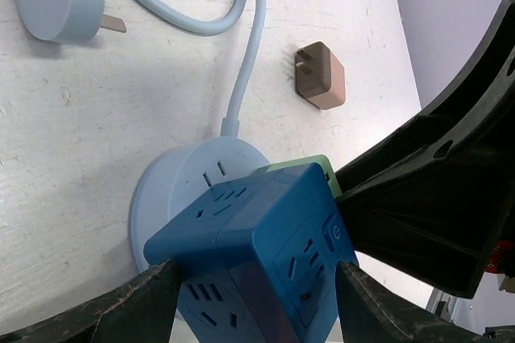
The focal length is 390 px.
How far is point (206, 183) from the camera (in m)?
0.193
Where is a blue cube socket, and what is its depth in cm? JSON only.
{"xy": [258, 246], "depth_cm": 12.5}
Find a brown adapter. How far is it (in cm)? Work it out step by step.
Location: (319, 73)
Edge pixels: (319, 41), (321, 109)
Size in pixels = √((321 − 319)² + (109 − 41)²) = 68 px
True size ≈ 5.5 cm
Depth = focal length × true size / size in pixels = 390 × 5.5 / 68 = 31.5 cm
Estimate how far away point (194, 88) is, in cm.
23.2
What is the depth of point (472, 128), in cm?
12.7
